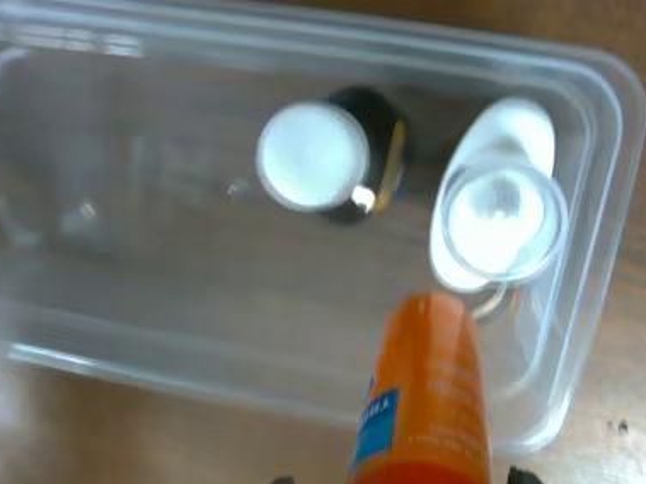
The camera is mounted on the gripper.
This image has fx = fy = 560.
With the gripper fingers opening to 5 centimeters, is the white cap seen at (312, 142) narrow enough to fit between them? (Y/N) -> Y
Across the image, toward the white cap seen at (312, 142), which way does the container seen at (70, 239) need to go? Left or right? -> right
The container seen at (70, 239) is fixed in place. Closer to the camera or farther from it: which way does the white cap seen at (312, 142) have to go to reach it? -> farther
